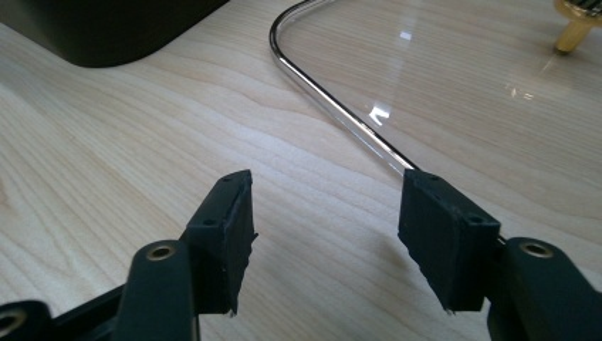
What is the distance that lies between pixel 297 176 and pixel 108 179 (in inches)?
3.34

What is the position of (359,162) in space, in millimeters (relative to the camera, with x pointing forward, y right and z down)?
(134, 26, -3)

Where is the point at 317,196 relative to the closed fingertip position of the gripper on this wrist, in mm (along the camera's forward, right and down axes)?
(14, -2, 4)

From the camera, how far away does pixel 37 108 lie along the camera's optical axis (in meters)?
0.166

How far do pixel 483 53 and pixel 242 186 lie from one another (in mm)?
160

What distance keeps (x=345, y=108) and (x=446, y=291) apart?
0.308 feet

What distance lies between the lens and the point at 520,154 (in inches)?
5.18

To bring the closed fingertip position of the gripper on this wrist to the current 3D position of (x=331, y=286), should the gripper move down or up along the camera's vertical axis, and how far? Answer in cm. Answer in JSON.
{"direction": "down", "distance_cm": 3.4}

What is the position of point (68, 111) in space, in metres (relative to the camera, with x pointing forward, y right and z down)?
(0.163, -0.124, -0.031)

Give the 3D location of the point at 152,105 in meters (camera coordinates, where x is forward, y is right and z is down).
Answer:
(0.162, -0.078, -0.034)

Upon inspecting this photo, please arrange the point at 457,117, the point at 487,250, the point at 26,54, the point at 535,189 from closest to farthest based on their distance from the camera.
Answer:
the point at 487,250 → the point at 535,189 → the point at 457,117 → the point at 26,54

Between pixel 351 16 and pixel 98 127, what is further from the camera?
pixel 351 16

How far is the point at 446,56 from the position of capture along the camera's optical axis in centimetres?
16.9

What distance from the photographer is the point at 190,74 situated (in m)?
0.174

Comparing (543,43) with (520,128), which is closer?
(520,128)

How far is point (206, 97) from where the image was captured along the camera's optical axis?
163 mm

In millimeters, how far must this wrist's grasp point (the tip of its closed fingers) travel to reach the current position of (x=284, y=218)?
22

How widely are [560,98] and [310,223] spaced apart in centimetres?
13.6

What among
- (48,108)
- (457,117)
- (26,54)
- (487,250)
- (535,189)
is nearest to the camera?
(487,250)

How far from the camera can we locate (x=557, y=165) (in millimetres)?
128

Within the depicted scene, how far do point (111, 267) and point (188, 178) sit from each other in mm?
44

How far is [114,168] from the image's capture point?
0.141 metres

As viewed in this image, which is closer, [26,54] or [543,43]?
[543,43]

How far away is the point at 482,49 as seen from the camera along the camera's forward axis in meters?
0.171

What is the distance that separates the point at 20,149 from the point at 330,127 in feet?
0.498

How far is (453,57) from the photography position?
16.8 centimetres

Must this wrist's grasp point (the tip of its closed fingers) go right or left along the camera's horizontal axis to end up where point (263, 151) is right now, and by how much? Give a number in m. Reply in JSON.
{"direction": "left", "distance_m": 0.026}
